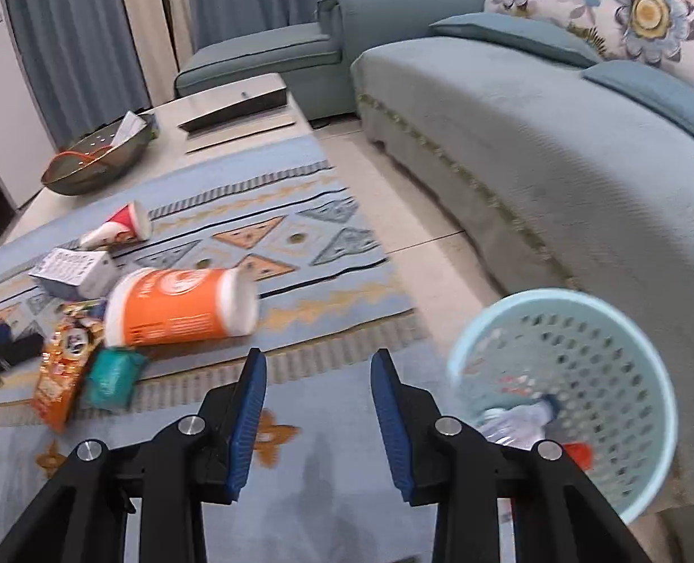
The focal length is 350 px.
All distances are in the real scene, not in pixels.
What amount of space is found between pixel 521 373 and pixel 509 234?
34.4 cm

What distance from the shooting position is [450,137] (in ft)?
2.491

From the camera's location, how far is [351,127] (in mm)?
1460

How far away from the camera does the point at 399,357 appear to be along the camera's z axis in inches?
9.56

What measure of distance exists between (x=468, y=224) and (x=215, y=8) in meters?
2.159

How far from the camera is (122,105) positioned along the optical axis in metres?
1.793

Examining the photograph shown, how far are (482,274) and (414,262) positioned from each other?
6.72 inches

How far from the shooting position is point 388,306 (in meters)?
0.275

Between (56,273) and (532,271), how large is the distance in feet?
2.538

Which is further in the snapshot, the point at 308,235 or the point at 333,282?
the point at 308,235

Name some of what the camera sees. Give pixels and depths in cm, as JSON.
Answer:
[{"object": "rug", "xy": [323, 475], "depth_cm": 18.9}, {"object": "sofa", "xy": [576, 182], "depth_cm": 43.9}]

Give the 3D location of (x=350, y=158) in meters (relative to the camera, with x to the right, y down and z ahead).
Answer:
(0.016, -0.466, 1.260)

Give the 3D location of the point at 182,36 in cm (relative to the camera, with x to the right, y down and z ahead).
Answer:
(-105.3, -162.5, 168.6)

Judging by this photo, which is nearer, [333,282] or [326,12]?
[333,282]

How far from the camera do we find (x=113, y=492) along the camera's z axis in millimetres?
56

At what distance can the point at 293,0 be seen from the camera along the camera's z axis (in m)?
1.730

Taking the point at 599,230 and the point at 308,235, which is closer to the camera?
the point at 308,235

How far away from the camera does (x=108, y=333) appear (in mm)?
228
